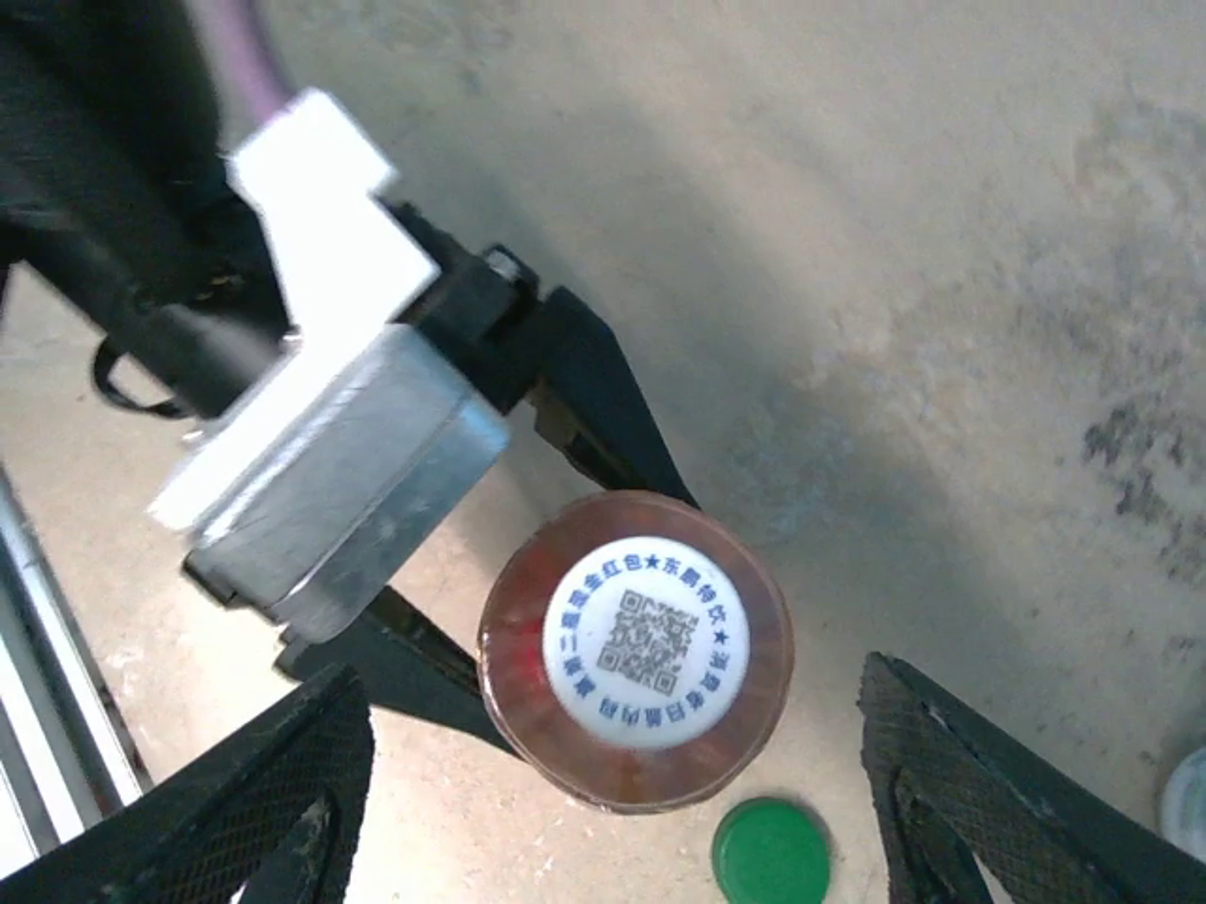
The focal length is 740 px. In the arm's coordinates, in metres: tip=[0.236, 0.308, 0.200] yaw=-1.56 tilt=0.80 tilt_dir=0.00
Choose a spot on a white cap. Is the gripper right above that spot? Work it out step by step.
White cap: pixel (647, 629)
Going straight down, the gripper lands at: (614, 698)
Error right in the image ~ 0.004 m
Error up in the image ~ 0.009 m
Image right, in the arm's axes = (cos(yaw), sin(yaw)) = (cos(-1.56), sin(-1.56)) = (0.011, -1.000)
Image up, in the arm's axes = (-sin(yaw), cos(yaw)) = (1.000, 0.011)
Move = error right * image right + error up * image up = 0.004 * (0.011, -1.000) + 0.009 * (1.000, 0.011) = (0.009, -0.004) m
Target = tip + move = (0.236, 0.308) + (0.009, -0.004) = (0.245, 0.304) m
Distance to move = sqrt(0.009**2 + (-0.004)**2) = 0.010 m
Lined up (within 0.02 m)? 0.010 < 0.02, so yes
